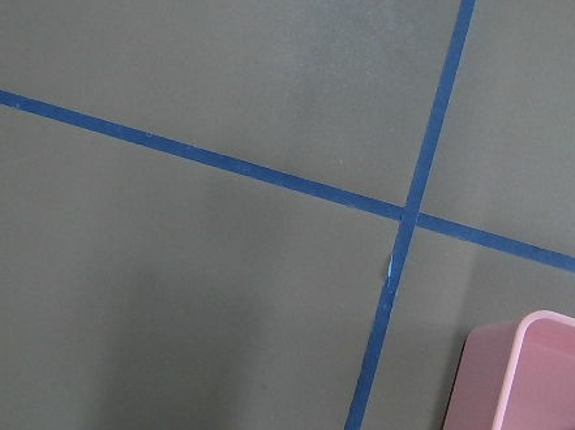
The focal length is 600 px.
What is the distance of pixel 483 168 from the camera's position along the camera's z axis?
0.425 m

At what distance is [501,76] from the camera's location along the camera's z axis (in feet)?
1.430

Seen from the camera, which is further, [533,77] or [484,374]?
[533,77]

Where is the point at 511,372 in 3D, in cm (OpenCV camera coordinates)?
(11.2, 7.9, 30.8)

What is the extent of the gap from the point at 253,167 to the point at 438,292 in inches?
5.98

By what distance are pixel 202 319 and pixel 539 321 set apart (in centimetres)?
20.6

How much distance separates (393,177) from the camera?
422 millimetres

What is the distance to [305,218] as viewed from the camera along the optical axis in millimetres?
416

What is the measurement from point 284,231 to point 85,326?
14.8cm

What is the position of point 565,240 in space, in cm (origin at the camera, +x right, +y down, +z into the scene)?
(18.9, 1.7, 41.9)

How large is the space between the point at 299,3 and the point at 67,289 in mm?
262

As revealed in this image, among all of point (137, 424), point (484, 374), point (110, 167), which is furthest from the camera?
point (110, 167)

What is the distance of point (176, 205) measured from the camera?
415mm

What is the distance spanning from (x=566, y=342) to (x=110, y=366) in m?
0.289

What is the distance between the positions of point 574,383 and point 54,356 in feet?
1.123

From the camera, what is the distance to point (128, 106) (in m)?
0.424

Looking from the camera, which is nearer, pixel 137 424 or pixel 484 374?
pixel 484 374

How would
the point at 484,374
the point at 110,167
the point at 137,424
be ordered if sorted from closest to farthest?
the point at 484,374
the point at 137,424
the point at 110,167

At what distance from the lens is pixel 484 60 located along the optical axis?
1.435ft

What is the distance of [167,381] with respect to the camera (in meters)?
0.396

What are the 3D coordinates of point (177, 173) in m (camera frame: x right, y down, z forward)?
(-0.077, -0.029, 0.418)

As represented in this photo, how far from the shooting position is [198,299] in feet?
1.329
